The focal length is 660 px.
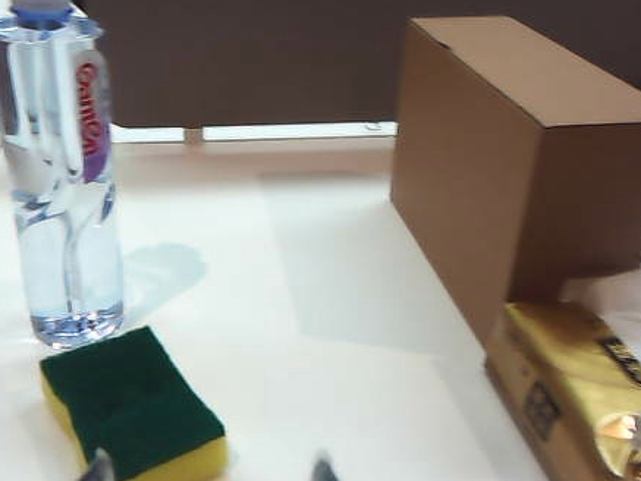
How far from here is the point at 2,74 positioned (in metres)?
0.340

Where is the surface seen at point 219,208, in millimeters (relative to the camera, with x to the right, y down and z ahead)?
(-94, -29, 612)

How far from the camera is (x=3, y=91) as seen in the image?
345mm

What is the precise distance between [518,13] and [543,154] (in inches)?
16.26

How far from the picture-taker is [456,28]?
54.4 cm

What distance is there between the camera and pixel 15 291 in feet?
1.584

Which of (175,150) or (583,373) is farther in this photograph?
(175,150)

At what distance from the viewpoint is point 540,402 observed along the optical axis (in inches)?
15.15

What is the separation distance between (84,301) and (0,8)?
960 millimetres

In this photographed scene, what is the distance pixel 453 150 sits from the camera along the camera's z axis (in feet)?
1.617

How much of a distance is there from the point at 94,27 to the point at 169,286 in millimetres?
213

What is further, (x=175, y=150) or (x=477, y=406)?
(x=175, y=150)

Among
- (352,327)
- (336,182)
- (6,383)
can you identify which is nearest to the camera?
(6,383)

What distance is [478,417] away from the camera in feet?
1.378

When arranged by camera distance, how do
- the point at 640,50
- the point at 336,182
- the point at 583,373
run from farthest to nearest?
the point at 640,50, the point at 336,182, the point at 583,373

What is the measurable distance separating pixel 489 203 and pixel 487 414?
0.134 m

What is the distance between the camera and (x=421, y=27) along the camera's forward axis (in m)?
0.540

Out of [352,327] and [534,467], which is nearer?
[534,467]

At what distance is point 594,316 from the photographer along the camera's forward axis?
410mm

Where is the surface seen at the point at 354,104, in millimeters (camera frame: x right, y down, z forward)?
(38, -152, 745)

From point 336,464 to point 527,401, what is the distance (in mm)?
116

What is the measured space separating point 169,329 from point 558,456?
255mm

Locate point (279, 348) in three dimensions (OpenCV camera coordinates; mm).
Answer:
(-28, 74, 456)
